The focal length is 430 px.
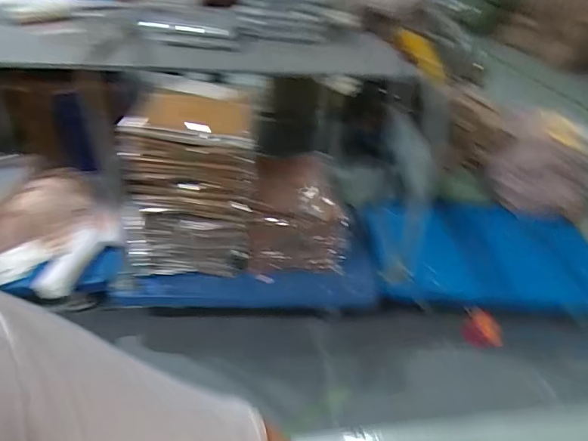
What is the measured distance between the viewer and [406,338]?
4.617 feet

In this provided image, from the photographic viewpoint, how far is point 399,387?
1281mm

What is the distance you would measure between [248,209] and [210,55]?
68.7 centimetres

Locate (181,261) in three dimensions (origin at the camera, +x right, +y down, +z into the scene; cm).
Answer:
(-34.1, 12.5, 131.0)

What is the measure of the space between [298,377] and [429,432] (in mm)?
395

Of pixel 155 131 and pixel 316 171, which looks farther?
pixel 316 171

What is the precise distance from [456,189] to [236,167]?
1171 mm

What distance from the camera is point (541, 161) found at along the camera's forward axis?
1.696 metres

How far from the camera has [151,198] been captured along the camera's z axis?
117.3 centimetres

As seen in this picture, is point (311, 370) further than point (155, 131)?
Yes

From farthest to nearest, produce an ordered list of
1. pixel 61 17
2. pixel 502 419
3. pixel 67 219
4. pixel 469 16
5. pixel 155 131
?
pixel 469 16
pixel 61 17
pixel 67 219
pixel 502 419
pixel 155 131

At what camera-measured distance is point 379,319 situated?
57.89 inches

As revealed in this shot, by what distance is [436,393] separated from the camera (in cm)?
126.8

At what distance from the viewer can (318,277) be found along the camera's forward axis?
142.4 cm

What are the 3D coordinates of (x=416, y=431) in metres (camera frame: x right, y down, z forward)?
(0.335, 0.576, 1.175)

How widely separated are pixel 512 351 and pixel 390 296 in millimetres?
438

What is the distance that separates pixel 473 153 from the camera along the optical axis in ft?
5.731

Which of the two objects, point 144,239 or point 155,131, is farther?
point 144,239

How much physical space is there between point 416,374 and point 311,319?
379 mm

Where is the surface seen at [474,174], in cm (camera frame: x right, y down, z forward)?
(76.7, -19.8, 183.5)

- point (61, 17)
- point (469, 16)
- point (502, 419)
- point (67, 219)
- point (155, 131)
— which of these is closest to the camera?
point (155, 131)

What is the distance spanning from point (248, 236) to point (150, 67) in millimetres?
657

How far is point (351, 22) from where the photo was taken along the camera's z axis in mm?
2281
